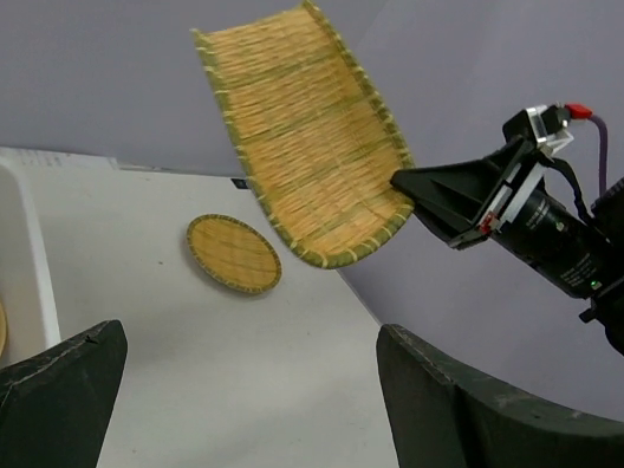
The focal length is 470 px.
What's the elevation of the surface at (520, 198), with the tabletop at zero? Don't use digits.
forty centimetres
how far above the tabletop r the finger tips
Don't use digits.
thirty-eight centimetres
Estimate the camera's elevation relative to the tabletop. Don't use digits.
forty-eight centimetres
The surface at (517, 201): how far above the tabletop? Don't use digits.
forty centimetres
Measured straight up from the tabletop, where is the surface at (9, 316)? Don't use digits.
eight centimetres
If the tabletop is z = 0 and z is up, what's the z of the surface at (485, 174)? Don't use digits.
forty centimetres
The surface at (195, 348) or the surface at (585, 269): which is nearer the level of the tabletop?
the surface at (195, 348)
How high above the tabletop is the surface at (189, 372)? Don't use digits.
zero centimetres
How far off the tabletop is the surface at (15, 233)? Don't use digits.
thirteen centimetres
